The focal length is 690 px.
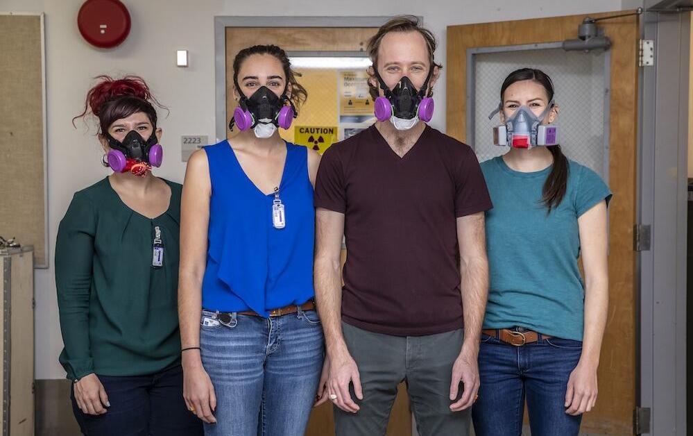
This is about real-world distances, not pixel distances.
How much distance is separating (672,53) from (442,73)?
1.12m

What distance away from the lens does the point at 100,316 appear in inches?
80.3

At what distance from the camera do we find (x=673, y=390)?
3359 mm

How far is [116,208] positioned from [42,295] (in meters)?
1.90

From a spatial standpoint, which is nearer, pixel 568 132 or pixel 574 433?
pixel 574 433

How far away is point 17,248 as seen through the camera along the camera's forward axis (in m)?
3.46

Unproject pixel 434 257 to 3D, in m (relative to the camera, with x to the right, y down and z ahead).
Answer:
(0.23, 0.10, 1.81)

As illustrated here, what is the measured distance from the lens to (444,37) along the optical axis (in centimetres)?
368

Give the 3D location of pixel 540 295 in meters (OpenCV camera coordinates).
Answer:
(0.54, 0.21, 1.90)

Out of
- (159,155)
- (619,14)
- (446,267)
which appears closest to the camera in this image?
(446,267)

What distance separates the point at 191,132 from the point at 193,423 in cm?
197

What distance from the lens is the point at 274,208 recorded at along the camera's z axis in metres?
1.84

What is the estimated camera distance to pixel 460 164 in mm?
1843

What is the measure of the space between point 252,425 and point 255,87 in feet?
3.00

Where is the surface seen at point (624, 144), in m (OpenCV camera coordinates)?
(1.35, -0.36, 3.35)

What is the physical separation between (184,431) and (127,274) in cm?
49

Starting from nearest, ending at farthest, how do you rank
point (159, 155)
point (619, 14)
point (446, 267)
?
point (446, 267)
point (159, 155)
point (619, 14)

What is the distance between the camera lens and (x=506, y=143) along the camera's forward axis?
1.99 metres

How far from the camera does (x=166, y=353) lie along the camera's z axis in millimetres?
2037

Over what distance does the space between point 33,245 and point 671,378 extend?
10.9 feet

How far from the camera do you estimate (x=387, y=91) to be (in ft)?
6.07

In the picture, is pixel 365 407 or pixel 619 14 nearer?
pixel 365 407

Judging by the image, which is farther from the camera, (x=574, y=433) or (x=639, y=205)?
(x=639, y=205)
